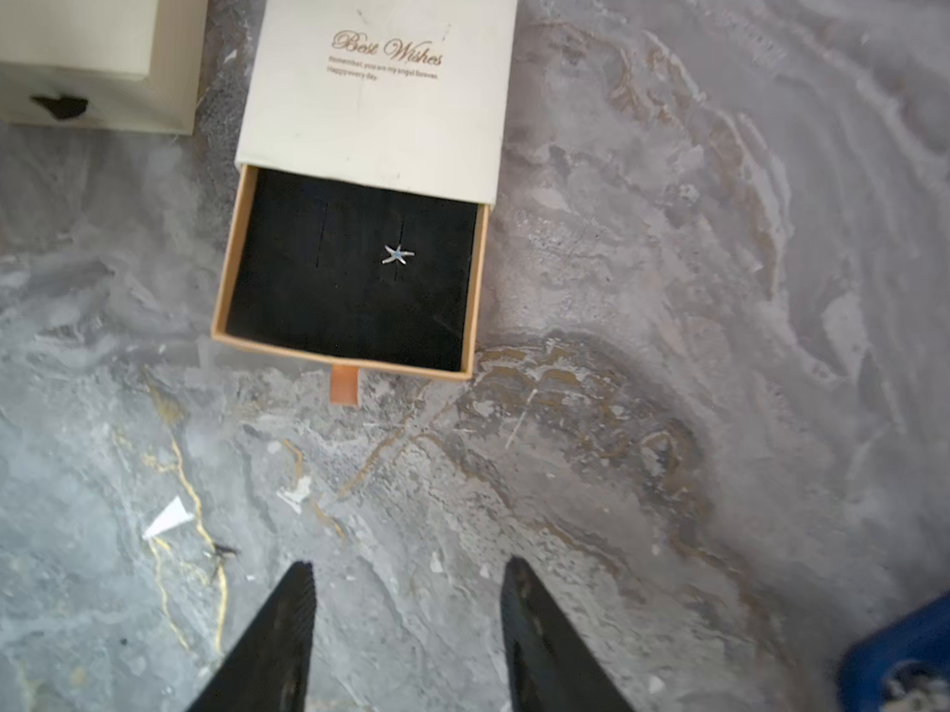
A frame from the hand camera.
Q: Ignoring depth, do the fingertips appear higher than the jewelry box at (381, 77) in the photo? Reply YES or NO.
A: NO
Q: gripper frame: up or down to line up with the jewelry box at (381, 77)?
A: up
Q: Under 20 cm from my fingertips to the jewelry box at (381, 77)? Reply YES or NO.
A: YES
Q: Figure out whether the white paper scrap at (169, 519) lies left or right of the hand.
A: left
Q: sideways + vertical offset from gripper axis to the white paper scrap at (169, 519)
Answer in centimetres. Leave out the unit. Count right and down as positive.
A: -9.5, 4.3
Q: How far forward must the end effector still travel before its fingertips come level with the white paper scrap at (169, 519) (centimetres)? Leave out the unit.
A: 5.6
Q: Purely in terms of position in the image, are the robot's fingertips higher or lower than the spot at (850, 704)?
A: higher
